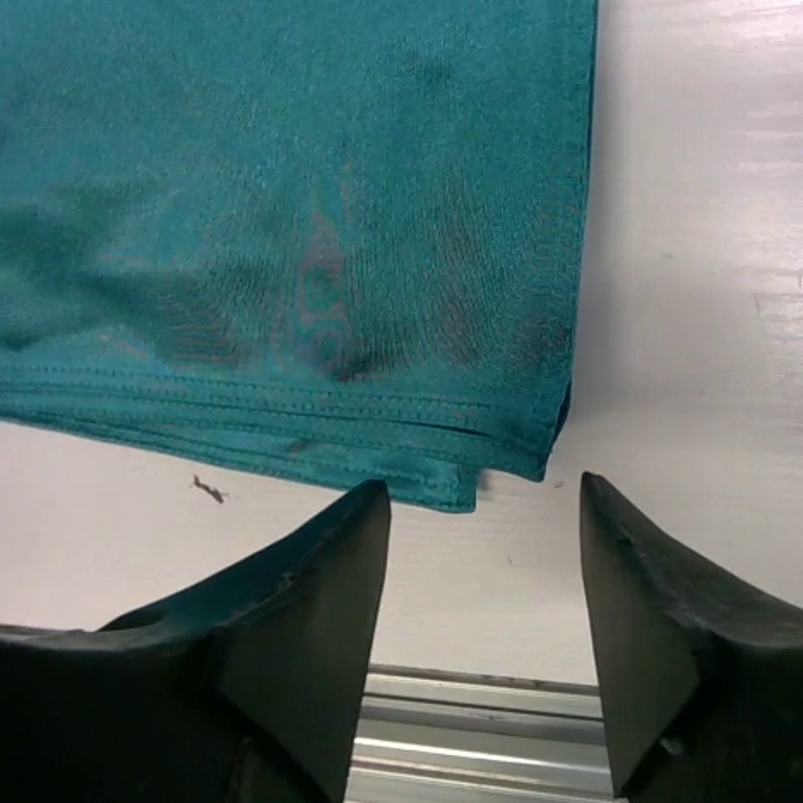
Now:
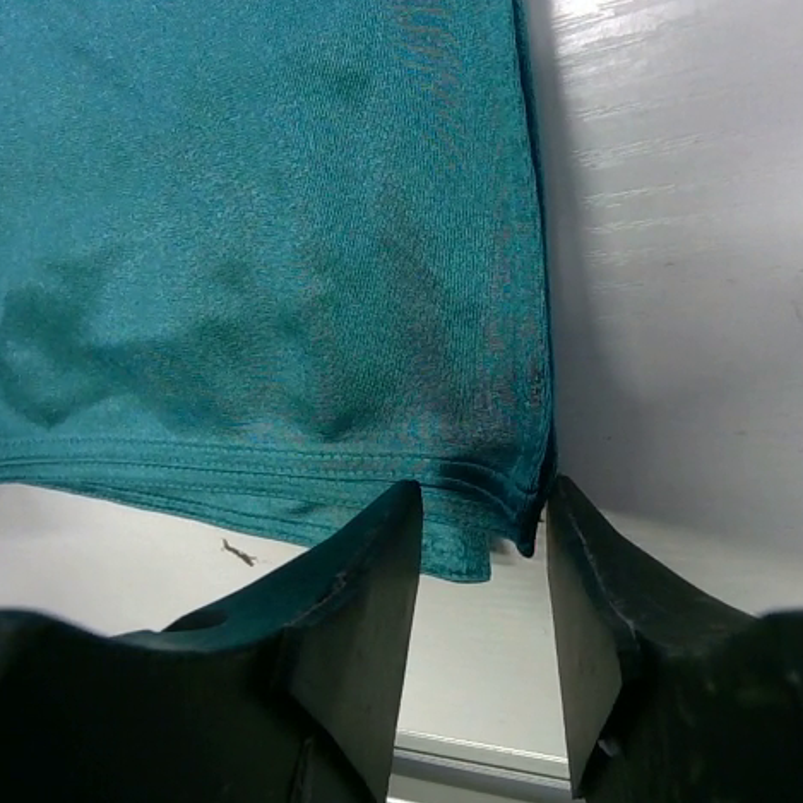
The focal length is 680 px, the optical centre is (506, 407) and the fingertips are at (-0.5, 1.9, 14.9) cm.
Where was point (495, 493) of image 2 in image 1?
[507, 430]
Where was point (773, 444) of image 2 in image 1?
[724, 402]
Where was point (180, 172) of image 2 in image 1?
[239, 121]
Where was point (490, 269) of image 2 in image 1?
[531, 244]
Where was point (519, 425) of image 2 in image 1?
[540, 373]
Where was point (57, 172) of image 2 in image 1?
[95, 100]
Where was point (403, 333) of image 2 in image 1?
[436, 289]
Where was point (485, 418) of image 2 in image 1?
[504, 367]
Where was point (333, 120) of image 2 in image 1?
[411, 101]
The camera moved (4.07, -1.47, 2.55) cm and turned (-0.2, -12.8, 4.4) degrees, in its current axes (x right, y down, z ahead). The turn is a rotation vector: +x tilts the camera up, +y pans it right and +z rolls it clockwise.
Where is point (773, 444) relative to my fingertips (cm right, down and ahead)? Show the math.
In image 1: (724, 402)
Lens distortion: small
Without the rotation = (724, 402) rotated by (0.2, 12.8, -4.4) degrees = (906, 374)
Shift in x = 906 − 773 = 133 px
Pixels from centre = 906 − 506 = 400 px
Depth = (focal length × move right − pixels from centre × move ahead) / shift = (680 × 4.07 − 400 × 2.55) / 133 = (2767.6 − 1020) / 133 = 1747.6 / 133 = 13.1 cm
Right of the camera = (x − centre x) × depth / focal length = (773 − 506) × 13.1 / 680 = 5.1 cm
Down from the camera = (y − centre y) × depth / focal length = (444 − 407) × 13.1 / 680 = 0.7 cm
Offset = (right, down, depth) − fingertips = (5.1, 0.7, 13.1) − (-0.5, 1.9, 14.9) = (5.6, -1.2, -1.8) cm
Between the fingers? no
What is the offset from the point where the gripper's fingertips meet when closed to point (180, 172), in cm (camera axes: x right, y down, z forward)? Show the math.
In image 1: (239, 121)
Lens distortion: small
Without the rotation = (239, 121) rotated by (0.2, 12.8, -4.4) degrees = (383, 150)
Shift in x = 383 − 180 = 203 px
Pixels from centre = 383 − 506 = -123 px
Depth = (focal length × move right − pixels from centre × move ahead) / shift = (680 × 4.07 − (-123) × 2.55) / 203 = (2767.6 − (-313.65)) / 203 = 3081.25 / 203 = 15.2 cm
Right of the camera = (x − centre x) × depth / focal length = (180 − 506) × 15.2 / 680 = -7.3 cm
Down from the camera = (y − centre y) × depth / focal length = (172 − 407) × 15.2 / 680 = -5.3 cm
Offset = (right, down, depth) − fingertips = (-7.3, -5.3, 15.2) − (-0.5, 1.9, 14.9) = (-6.8, -7.2, 0.3) cm
Between the fingers? no
